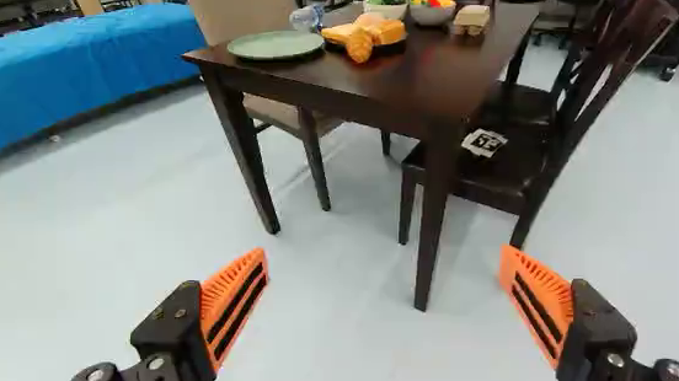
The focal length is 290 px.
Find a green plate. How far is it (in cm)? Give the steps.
Position in the image: (277, 43)
Endpoints: (228, 45), (322, 45)
Size in the image = 322 - 228 = 94 px
Real size: about 25.6 cm
Distance = focal length * real size / size in the image = 290 * 25.6 / 94 = 79.0 cm
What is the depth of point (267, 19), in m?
1.30
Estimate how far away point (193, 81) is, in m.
2.44
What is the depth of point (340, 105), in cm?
61.7
